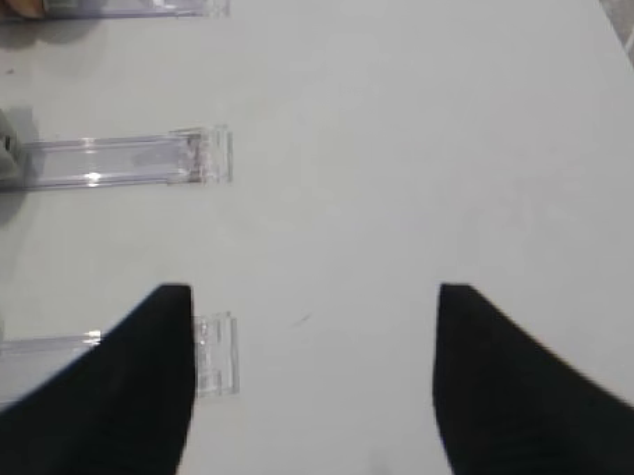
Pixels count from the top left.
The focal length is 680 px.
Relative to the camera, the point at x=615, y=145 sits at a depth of 0.417m.
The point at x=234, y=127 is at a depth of 0.422m.
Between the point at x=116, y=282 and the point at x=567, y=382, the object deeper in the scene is the point at x=116, y=282.
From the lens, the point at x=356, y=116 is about 0.428m away.
